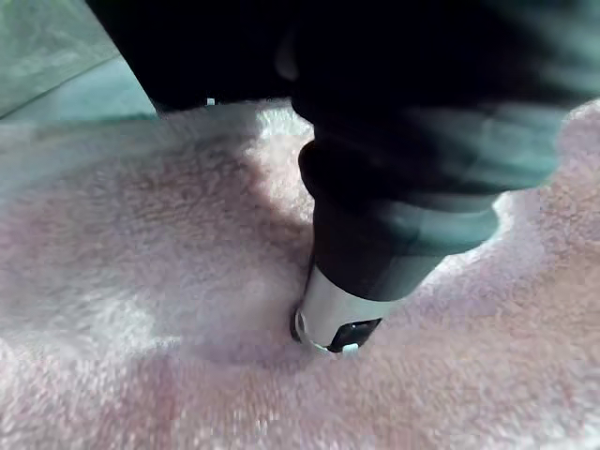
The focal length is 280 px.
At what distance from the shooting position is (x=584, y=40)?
0.043 meters

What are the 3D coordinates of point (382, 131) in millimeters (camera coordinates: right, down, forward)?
(18, -25, 69)

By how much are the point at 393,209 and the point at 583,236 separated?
0.196 feet

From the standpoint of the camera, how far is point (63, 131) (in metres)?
0.091

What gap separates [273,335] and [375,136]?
77 millimetres

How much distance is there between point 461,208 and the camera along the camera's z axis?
0.078m

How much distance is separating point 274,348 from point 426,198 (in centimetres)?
7.3

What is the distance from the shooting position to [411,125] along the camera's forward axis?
0.066 m

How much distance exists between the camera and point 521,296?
8.9 centimetres

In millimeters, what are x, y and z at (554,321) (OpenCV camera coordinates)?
(75, 27, 87)

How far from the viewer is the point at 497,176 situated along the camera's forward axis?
69mm

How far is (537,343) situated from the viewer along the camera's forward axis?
3.59 inches

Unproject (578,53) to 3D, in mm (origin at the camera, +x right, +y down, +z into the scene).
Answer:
(49, -33, 51)

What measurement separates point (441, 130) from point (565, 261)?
5.7 centimetres

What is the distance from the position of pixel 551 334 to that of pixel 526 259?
0.025 m

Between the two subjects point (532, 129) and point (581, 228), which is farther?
point (581, 228)

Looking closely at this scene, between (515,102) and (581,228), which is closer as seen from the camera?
(515,102)

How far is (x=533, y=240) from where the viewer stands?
89 millimetres

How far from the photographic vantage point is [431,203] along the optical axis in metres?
0.076

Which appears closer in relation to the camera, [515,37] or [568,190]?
[515,37]
